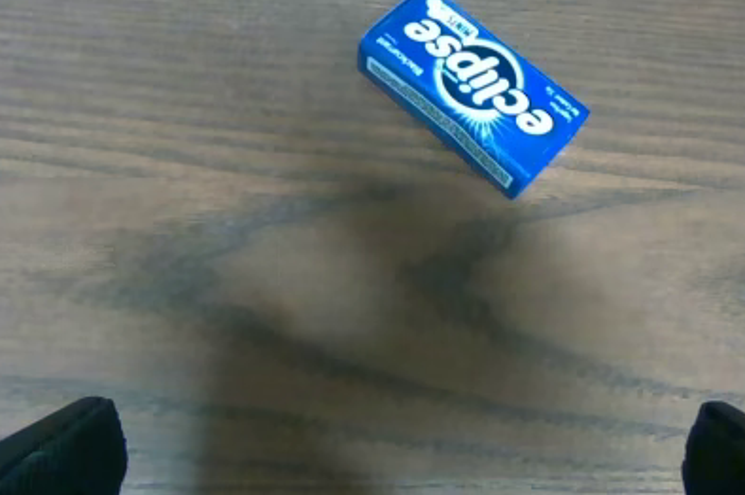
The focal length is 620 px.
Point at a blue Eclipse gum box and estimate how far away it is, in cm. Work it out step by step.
Pixel: (502, 114)
Opposite edges: (385, 17), (553, 157)
Size in pixels = sqrt((553 - 385)^2 + (157 - 17)^2) = 219 px
Physical size: about 7.6 cm
Distance from the camera = focal length * physical size / size in pixels = 620 * 7.6 / 219 = 21.5 cm
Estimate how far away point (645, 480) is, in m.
0.19
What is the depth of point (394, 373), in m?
0.20
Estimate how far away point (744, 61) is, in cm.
25.0
